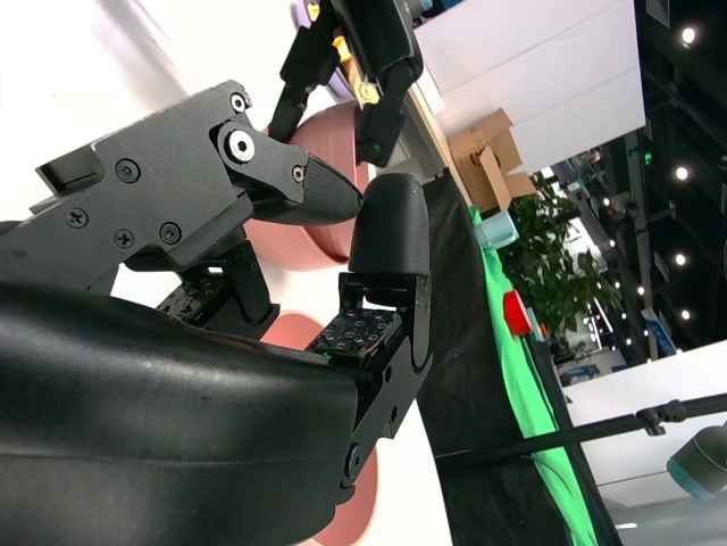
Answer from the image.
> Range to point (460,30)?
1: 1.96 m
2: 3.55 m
1
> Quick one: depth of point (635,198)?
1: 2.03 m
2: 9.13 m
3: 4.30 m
3
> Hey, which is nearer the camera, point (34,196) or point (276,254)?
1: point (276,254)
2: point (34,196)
2
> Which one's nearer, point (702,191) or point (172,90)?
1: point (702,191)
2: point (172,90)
2
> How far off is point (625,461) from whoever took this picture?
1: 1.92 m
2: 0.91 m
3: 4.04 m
1
